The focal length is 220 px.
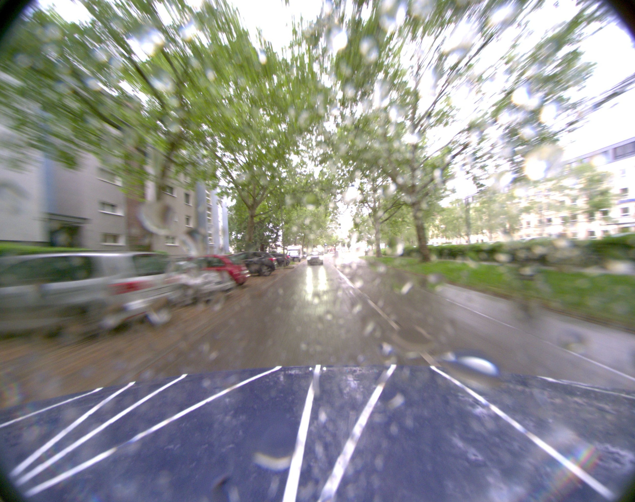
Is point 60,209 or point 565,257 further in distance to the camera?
point 60,209

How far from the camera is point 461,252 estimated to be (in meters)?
21.5

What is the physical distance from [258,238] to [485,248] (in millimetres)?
41684

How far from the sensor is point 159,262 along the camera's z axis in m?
5.34

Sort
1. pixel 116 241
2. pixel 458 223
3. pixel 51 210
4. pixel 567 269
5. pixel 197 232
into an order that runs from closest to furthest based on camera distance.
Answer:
pixel 567 269
pixel 51 210
pixel 116 241
pixel 197 232
pixel 458 223

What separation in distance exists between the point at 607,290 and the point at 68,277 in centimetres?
1355

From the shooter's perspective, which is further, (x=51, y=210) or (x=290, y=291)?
(x=51, y=210)

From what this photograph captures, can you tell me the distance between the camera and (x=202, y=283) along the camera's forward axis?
21.8ft

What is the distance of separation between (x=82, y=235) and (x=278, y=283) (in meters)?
17.2

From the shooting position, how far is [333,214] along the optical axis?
3401 cm

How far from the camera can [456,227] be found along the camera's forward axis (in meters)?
47.5

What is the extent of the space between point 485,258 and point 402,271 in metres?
8.09

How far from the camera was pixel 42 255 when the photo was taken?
34.2ft

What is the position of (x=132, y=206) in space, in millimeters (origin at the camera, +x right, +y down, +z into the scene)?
(-17548, -4404, 20969)

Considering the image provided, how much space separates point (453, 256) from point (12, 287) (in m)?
27.5

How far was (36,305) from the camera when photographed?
153 inches

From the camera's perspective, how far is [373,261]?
103ft

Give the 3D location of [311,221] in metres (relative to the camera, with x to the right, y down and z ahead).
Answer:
(-1.54, -7.01, 49.20)

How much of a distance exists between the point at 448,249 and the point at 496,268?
11.2m

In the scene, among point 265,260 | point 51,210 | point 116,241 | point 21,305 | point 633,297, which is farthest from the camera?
point 116,241

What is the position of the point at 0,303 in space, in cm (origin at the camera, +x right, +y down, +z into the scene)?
(-556, 87, 390)

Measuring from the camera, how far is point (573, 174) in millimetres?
25900

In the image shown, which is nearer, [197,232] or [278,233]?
[197,232]
